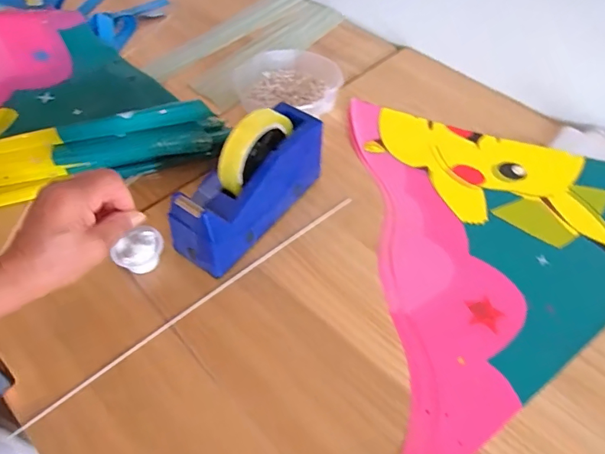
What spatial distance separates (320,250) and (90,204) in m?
0.260

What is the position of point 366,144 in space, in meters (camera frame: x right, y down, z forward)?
(0.091, -0.118, 0.638)

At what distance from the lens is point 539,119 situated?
2.283 feet

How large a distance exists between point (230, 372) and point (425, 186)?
344mm

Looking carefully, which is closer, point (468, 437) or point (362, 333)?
point (468, 437)

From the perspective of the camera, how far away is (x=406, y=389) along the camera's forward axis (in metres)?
0.430

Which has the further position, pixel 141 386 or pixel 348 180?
pixel 348 180

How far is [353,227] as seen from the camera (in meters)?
0.547

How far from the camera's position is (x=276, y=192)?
505 mm

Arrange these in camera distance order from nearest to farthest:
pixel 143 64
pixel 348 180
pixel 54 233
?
pixel 54 233 < pixel 348 180 < pixel 143 64

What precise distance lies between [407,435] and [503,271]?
0.226m

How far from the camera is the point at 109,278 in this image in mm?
473

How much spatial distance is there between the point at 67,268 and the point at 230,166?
7.39 inches

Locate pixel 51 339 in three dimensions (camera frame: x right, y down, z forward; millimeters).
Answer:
(-244, 109, 431)

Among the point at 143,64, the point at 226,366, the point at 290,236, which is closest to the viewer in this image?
the point at 226,366

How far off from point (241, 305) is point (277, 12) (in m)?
0.636

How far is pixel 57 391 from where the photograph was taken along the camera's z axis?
407 mm

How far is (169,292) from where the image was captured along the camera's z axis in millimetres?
478

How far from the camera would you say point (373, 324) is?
1.537ft

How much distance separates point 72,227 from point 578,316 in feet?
1.671

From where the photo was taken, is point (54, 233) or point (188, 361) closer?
point (54, 233)

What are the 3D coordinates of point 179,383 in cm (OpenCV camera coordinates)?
(-12.0, 15.3, 43.3)

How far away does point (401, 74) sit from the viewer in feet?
2.506
